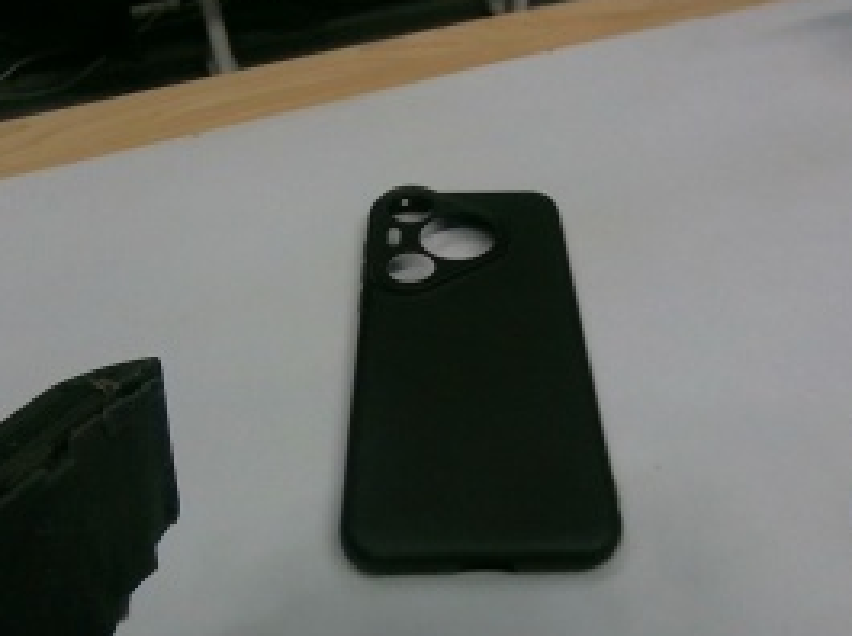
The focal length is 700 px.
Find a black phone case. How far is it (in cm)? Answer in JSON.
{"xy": [480, 486], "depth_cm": 19.8}
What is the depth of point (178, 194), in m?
0.31
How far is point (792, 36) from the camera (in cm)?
40.5
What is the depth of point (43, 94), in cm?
159.7
